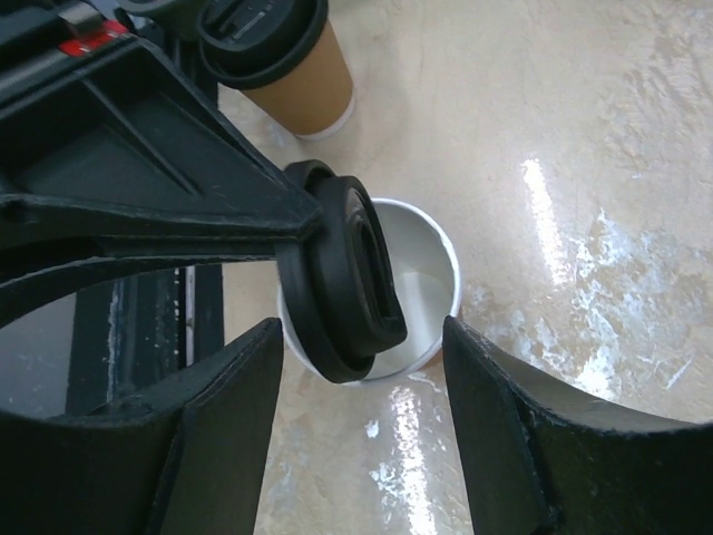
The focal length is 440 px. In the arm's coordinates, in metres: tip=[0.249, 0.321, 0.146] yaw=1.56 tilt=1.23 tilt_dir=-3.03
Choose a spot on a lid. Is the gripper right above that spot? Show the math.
Lid: at (345, 279)
Spot straight below the gripper: (361, 327)
Gap right in the image: about 0.000 m
Gap up in the image: about 0.013 m
Image right, in the arm's axes = (cos(yaw), sin(yaw)) = (cos(1.56), sin(1.56)) = (0.011, 1.000)
Image up, in the arm's axes = (-sin(yaw), cos(yaw)) = (-1.000, 0.011)
Move = gap right * image right + gap up * image up = 0.000 * (0.011, 1.000) + 0.013 * (-1.000, 0.011) = (-0.013, 0.000) m
Goal = tip + move = (0.249, 0.321) + (-0.013, 0.000) = (0.236, 0.321) m
Length of the move = sqrt((-0.013)^2 + 0.000^2) = 0.013 m
Lined up (within 0.02 m)? 0.013 < 0.02, so yes
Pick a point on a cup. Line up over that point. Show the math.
Cup: at (429, 290)
Spot straight below the gripper: (361, 327)
Gap right in the image: about -0.002 m
Gap up in the image: about 0.051 m
Image right, in the arm's axes = (cos(yaw), sin(yaw)) = (cos(1.56), sin(1.56)) = (0.011, 1.000)
Image up, in the arm's axes = (-sin(yaw), cos(yaw)) = (-1.000, 0.011)
Move = gap right * image right + gap up * image up = -0.002 * (0.011, 1.000) + 0.051 * (-1.000, 0.011) = (-0.051, -0.001) m
Goal = tip + move = (0.249, 0.321) + (-0.051, -0.001) = (0.198, 0.320) m
Length of the move = sqrt((-0.051)^2 + (-0.001)^2) = 0.051 m
Already lined up (within 0.02 m)? 0.051 >= 0.02, so no
